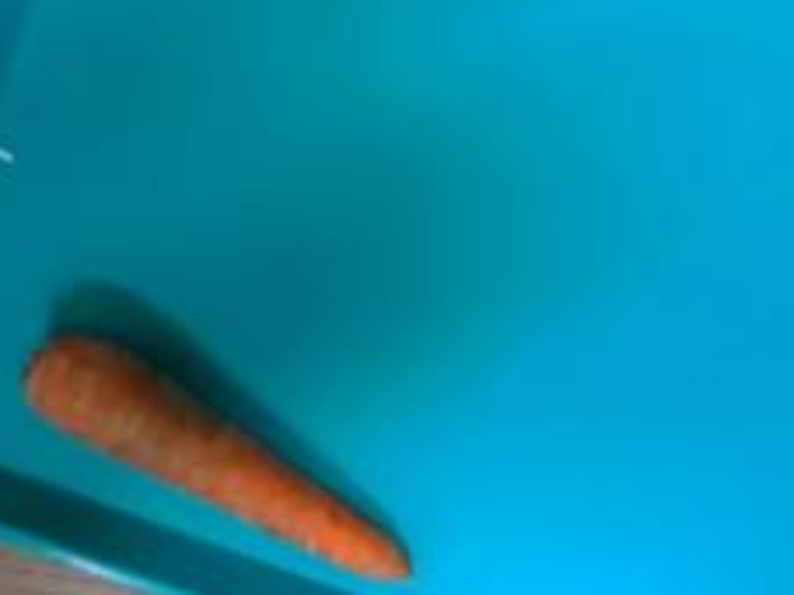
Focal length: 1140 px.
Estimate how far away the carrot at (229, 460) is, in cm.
33.4
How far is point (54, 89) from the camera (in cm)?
31.1
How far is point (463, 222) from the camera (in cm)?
33.6
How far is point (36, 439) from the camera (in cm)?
33.8
